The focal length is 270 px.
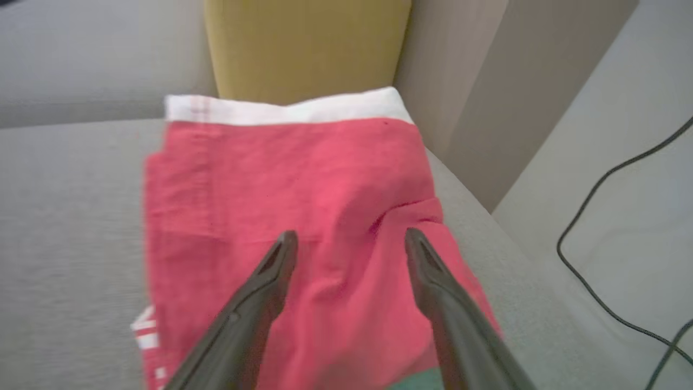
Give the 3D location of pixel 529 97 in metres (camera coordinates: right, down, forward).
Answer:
(0.287, -0.187, 0.411)

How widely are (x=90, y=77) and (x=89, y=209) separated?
0.379m

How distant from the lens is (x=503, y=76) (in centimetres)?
36.3

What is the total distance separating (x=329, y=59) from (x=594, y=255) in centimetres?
55.9

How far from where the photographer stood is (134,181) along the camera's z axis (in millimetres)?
225

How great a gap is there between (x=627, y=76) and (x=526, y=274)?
0.392 m

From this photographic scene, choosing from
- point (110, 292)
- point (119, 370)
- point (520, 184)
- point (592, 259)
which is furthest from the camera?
point (520, 184)

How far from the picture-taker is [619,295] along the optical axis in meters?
0.427

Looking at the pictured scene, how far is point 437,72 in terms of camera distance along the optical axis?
0.408 meters

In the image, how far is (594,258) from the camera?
454mm

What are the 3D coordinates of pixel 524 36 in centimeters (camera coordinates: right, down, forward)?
(22.7, -23.1, 33.0)

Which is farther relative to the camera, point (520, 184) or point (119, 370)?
point (520, 184)

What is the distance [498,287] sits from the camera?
0.784 feet

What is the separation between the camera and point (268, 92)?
0.419 meters

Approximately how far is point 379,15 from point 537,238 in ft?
1.694

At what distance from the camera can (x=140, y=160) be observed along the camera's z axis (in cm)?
24.8

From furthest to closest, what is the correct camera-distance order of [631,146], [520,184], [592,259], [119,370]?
[520,184] > [592,259] > [631,146] > [119,370]

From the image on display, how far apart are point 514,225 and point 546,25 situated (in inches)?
15.52

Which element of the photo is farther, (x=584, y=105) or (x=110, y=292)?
(x=584, y=105)

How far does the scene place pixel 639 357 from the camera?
1.340 feet

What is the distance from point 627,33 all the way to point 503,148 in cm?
23.3

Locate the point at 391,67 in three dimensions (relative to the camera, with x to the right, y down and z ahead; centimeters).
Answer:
(7.7, -26.0, 46.1)
